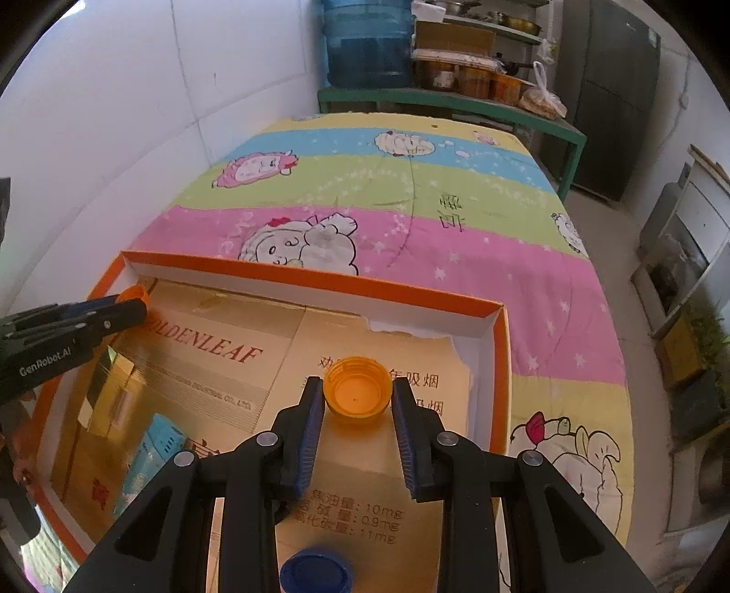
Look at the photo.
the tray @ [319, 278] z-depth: 15 cm
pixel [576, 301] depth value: 18 cm
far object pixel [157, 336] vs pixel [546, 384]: pixel [157, 336]
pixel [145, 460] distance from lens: 10 cm
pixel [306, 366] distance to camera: 15 cm
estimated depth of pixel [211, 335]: 16 cm
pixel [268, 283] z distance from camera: 17 cm
